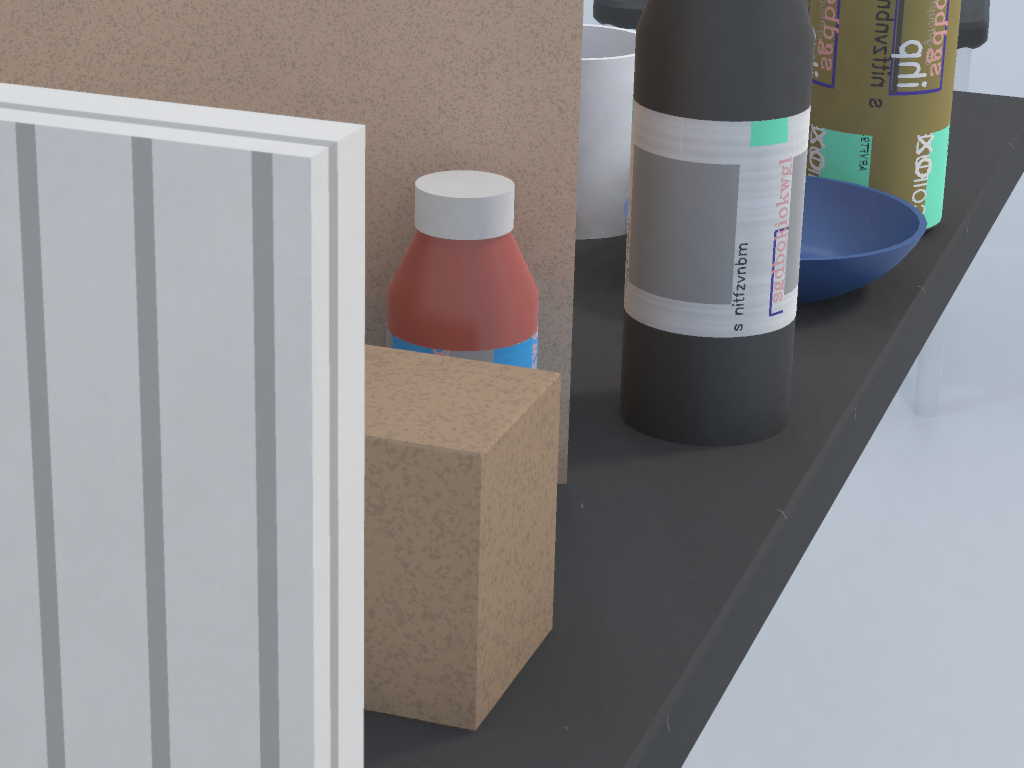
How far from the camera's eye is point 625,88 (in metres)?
1.029

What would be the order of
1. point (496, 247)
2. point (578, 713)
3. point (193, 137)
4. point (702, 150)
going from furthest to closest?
point (702, 150)
point (496, 247)
point (578, 713)
point (193, 137)

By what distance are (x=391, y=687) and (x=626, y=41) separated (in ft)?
1.642

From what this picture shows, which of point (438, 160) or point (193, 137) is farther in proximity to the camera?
point (438, 160)

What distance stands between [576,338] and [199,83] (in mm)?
243

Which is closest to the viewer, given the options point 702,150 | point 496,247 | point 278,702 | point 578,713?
point 278,702

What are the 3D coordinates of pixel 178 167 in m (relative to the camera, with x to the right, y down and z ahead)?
(-0.048, -0.031, 0.349)

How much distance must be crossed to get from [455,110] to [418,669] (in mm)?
194

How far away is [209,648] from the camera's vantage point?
375mm

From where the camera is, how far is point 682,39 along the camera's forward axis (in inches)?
30.80

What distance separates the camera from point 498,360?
2.369 ft

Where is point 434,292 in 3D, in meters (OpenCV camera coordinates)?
(-0.023, -0.027, 0.716)

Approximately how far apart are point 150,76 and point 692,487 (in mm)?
222

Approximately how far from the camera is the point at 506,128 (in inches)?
29.44

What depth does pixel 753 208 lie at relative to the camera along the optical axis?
0.798 metres

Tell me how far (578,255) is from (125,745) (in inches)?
25.75

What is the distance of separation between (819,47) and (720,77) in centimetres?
26.7

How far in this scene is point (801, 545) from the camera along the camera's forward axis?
2.646ft

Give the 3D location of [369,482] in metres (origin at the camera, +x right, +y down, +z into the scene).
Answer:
(-0.037, 0.025, 0.621)

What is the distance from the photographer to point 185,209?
351 millimetres

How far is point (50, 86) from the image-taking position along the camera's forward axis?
0.723 metres

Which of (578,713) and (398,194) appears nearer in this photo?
(578,713)
